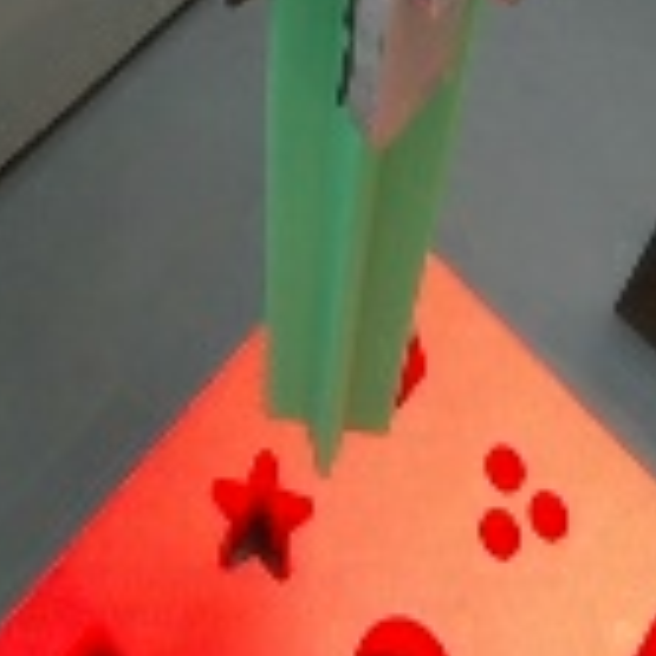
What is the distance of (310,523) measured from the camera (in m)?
0.344

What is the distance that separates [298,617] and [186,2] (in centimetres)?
27.9

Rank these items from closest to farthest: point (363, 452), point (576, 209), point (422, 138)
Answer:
point (422, 138) < point (363, 452) < point (576, 209)

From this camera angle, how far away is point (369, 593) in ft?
1.105

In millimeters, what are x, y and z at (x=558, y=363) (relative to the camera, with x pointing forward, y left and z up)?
(439, -106, -11)

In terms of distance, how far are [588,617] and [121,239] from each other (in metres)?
0.238

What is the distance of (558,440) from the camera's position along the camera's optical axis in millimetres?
367

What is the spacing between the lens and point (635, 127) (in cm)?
50.0

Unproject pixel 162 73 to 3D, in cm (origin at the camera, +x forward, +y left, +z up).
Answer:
(47.9, 8.8, 10.1)

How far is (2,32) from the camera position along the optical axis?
1.410ft

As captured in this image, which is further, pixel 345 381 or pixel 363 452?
pixel 363 452

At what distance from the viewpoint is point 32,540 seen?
37.9 cm

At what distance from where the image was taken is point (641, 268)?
1.401ft

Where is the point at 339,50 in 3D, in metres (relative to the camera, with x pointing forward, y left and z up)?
(0.158, -0.002, 0.036)

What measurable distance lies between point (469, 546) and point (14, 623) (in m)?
0.161

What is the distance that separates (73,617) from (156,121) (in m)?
0.212

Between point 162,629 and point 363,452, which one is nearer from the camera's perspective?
point 162,629

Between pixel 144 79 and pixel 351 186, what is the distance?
12.98 inches

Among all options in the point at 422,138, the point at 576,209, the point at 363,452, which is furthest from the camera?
the point at 576,209

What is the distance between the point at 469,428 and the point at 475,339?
30mm

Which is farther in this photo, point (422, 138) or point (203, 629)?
point (203, 629)

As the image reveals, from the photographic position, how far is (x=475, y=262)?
0.455 metres

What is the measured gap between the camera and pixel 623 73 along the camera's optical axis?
0.513 meters
